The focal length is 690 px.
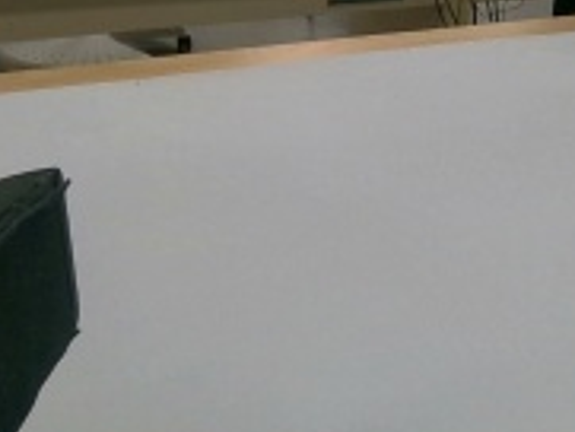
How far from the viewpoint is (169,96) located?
1.418 ft

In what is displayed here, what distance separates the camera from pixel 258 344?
0.812 feet

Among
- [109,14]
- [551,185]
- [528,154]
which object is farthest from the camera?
[109,14]

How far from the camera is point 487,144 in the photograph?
1.264ft

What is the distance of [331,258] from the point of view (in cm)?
29.0

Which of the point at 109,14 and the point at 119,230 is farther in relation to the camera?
the point at 109,14

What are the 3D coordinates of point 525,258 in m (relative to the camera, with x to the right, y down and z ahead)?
(0.102, 0.018, 0.291)

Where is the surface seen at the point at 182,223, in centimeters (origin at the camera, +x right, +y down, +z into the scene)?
(-4.6, 0.3, 31.2)

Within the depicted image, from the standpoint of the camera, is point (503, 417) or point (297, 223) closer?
point (503, 417)

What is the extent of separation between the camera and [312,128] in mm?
398

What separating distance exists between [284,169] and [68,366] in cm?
15.5

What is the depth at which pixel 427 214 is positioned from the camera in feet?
1.053

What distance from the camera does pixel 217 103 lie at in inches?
16.83

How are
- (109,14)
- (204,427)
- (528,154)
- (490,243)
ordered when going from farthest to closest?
(109,14) > (528,154) > (490,243) > (204,427)

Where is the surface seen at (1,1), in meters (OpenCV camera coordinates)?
(-0.555, -0.419, 1.342)

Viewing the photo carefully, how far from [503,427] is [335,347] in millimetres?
61

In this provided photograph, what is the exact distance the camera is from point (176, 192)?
0.335 metres

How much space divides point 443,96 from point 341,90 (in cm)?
6.7

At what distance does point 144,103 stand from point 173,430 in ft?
0.831

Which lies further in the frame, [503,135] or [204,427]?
[503,135]

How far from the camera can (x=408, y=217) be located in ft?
1.041

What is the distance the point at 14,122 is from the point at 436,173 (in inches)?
9.37

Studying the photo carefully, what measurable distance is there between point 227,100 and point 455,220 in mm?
179
